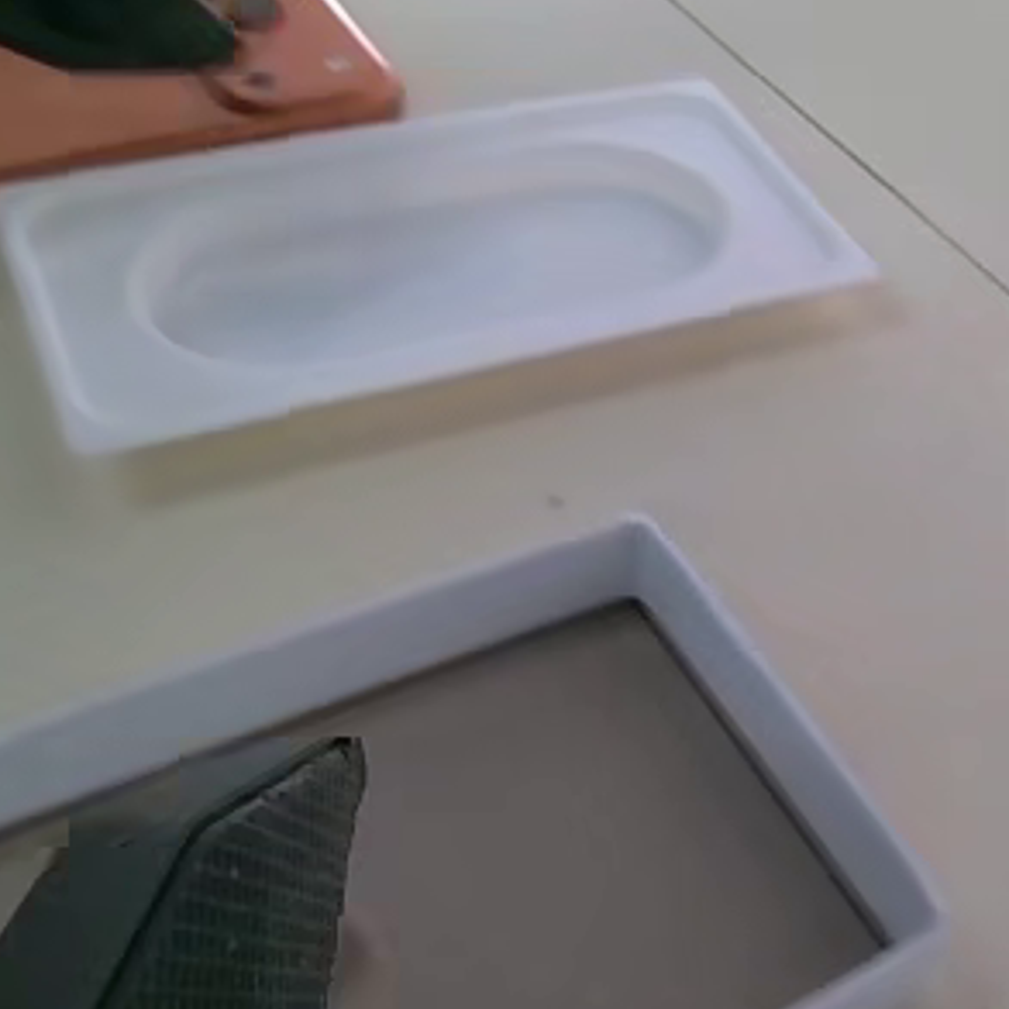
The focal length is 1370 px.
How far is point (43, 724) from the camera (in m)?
0.211
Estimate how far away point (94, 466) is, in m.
0.261
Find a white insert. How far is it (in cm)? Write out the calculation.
Pixel: (222, 287)
Edge pixels: (28, 325), (791, 172)
Size in pixels = sqrt((791 - 28)**2 + (325 - 172)**2) = 778 px
Physical size ~ 18.5 cm
Depth = focal length * physical size / size in pixels = 1370 * 18.5 / 778 = 32.6 cm
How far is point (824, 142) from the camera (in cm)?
37.5
